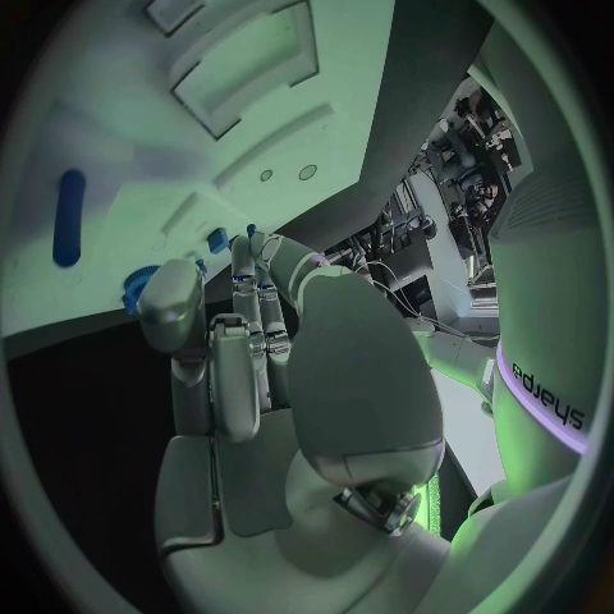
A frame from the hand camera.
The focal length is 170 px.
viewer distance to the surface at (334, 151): 15.7 cm
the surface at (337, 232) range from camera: 50.5 cm
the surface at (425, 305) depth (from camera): 251.0 cm
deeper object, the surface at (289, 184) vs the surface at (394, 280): the surface at (394, 280)
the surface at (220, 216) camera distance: 16.6 cm
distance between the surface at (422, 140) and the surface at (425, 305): 300.9 cm
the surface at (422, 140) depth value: 18.7 cm
